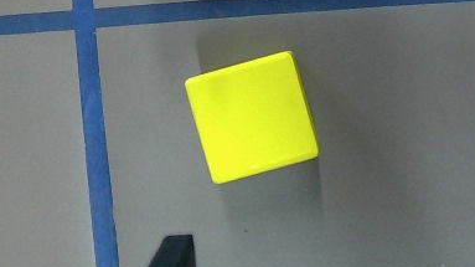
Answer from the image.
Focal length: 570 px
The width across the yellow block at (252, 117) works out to 0.048m.
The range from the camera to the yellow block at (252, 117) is 0.248m.
